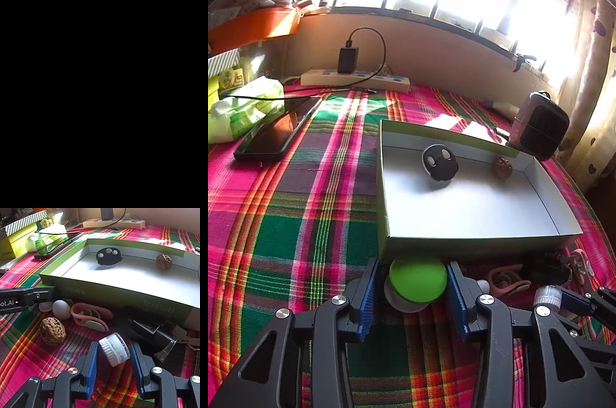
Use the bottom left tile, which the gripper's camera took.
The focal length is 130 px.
Order the walnut at (163, 261) and the white bottle cap at (114, 350) by distance to the camera: which is closest?
=> the white bottle cap
Which object, the black round gadget at (109, 256) or the black flashlight at (148, 333), has more distance to the camera?
=> the black round gadget
What's the white bottle cap at (114, 350)'s width? Give it in m.
=> 0.019 m
